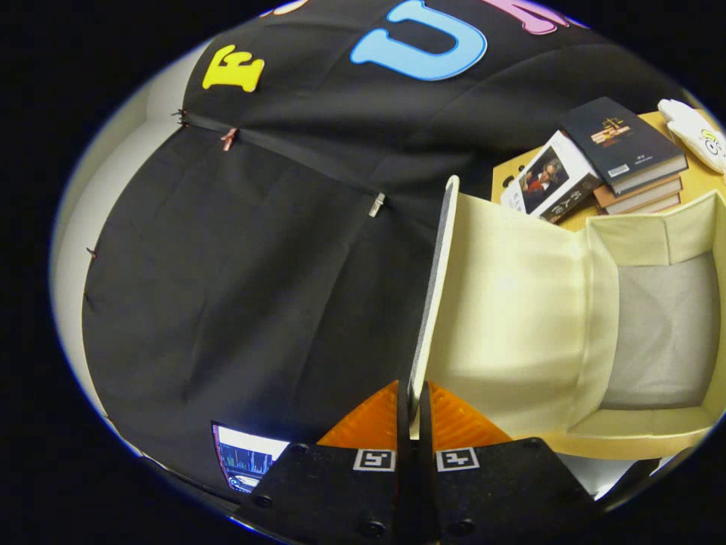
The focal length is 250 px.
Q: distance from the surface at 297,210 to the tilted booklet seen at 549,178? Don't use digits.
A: seven hundred nineteen millimetres
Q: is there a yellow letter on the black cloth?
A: yes, there's a yellow letter f near the top left.
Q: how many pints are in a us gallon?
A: there are 8 pints in a us gallon.
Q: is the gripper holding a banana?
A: no, it isn't.
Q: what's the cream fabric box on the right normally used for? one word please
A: storage
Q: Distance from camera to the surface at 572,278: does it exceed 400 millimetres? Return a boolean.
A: false
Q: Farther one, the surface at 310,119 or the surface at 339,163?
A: the surface at 339,163
